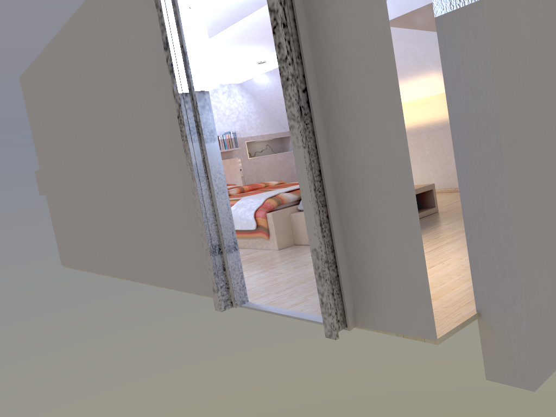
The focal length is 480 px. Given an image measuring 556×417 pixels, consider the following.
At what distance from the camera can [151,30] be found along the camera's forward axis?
3.21m

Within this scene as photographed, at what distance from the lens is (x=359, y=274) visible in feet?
7.24

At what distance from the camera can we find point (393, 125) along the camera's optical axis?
1903 millimetres

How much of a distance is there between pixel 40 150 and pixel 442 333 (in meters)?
5.40

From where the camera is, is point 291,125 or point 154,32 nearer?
point 291,125

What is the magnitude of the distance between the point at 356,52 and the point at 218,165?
120 centimetres

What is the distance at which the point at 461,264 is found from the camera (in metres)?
2.99

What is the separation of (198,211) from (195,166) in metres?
0.27

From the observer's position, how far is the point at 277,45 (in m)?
2.07

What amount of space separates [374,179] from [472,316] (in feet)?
2.50

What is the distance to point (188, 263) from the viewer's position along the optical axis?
3.48 meters

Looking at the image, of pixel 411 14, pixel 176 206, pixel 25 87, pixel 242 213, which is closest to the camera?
pixel 176 206

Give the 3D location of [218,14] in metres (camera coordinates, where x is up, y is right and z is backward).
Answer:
(1.96, -0.60, -4.88)

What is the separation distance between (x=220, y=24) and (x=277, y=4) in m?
3.43

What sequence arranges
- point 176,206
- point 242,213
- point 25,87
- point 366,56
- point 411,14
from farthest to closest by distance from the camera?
1. point 25,87
2. point 411,14
3. point 242,213
4. point 176,206
5. point 366,56

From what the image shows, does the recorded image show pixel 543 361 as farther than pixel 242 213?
No

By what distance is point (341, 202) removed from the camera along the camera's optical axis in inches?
86.8

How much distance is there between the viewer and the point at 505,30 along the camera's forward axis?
200 centimetres

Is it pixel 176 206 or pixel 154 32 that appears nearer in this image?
pixel 154 32

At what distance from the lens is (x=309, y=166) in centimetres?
209

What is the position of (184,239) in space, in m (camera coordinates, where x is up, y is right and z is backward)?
(-0.22, -0.67, -3.46)

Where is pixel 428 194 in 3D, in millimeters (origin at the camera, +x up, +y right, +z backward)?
(152, 1590, -5100)

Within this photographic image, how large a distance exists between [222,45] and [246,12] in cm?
122
